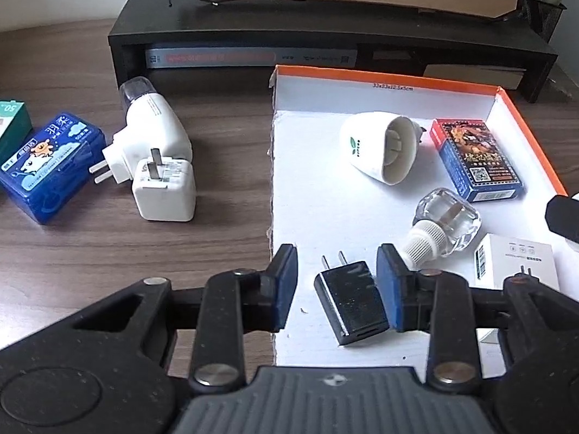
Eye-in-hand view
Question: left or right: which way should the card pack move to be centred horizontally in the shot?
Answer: Left

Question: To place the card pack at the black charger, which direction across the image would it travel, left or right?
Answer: Left

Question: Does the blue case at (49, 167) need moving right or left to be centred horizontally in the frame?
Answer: Right

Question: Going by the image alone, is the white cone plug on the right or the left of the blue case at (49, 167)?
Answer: Right

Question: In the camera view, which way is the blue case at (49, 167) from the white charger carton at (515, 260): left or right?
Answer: Left

